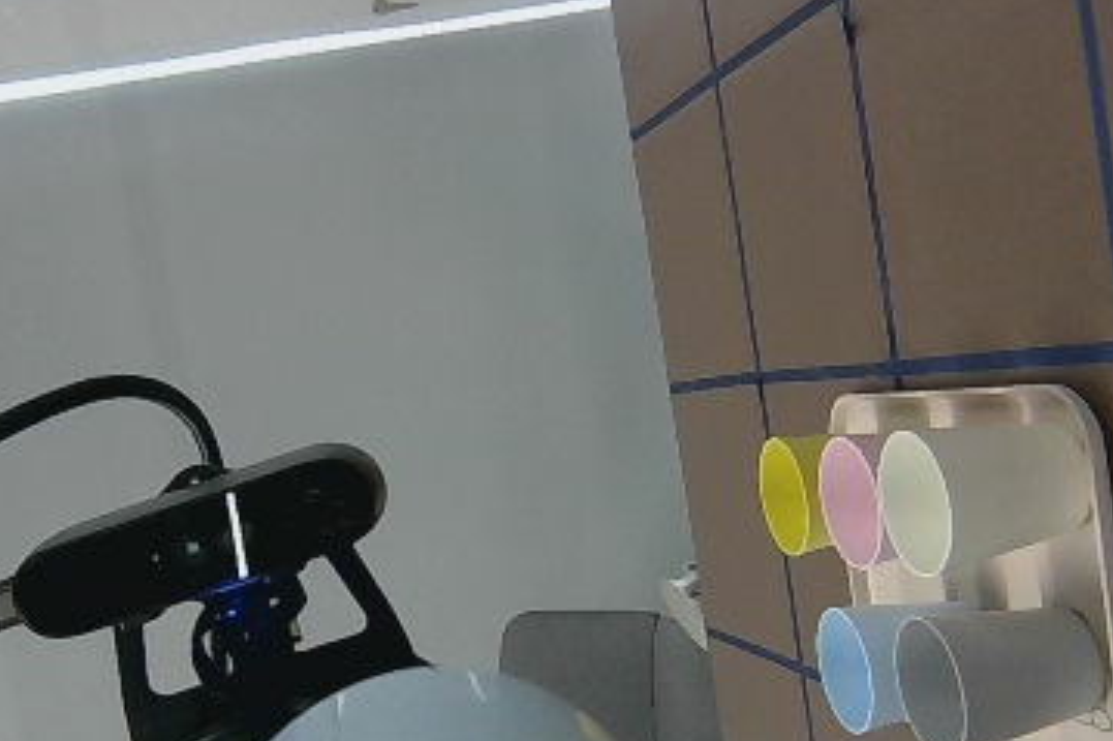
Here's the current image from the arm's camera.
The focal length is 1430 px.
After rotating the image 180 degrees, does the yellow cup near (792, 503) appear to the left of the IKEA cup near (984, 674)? No
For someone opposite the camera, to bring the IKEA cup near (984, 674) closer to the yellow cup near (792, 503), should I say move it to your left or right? Right
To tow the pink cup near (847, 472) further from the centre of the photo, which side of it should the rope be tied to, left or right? Right
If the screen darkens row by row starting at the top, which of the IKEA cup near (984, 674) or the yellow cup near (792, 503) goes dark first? The yellow cup
